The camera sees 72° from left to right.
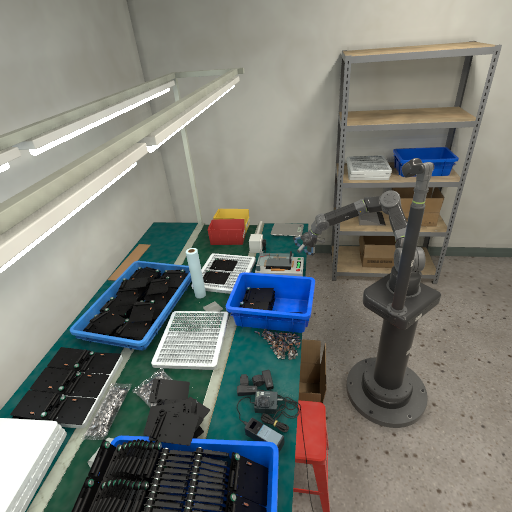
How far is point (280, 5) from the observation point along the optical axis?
249.6 centimetres

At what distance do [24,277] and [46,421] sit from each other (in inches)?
30.60

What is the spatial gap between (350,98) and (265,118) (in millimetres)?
697

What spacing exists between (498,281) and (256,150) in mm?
2398

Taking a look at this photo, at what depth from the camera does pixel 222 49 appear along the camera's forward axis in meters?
2.706

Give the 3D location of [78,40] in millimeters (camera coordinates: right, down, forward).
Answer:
(-1072, -1302, 2111)

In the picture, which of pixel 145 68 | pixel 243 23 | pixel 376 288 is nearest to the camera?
pixel 376 288

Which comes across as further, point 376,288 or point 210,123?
point 210,123

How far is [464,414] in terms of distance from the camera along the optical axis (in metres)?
2.067

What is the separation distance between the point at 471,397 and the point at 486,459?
379mm

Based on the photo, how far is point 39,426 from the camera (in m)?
1.299

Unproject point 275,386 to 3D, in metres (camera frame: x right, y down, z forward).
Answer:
(0.081, 0.543, 1.454)

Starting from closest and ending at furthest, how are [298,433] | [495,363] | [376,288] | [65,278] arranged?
[298,433] → [376,288] → [65,278] → [495,363]

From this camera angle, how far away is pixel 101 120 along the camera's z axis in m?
1.416

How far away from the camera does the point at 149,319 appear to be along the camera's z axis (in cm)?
174.0

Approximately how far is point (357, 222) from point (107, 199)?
6.553 feet

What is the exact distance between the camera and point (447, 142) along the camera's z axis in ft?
9.249

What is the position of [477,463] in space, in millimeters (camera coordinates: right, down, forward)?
(1167, 1093, 1841)

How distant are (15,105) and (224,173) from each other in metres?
1.812

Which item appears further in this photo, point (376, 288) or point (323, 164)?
point (323, 164)

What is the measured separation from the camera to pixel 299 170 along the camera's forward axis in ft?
10.335

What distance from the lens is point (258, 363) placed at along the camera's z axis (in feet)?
5.115

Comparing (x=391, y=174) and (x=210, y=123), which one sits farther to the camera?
(x=210, y=123)
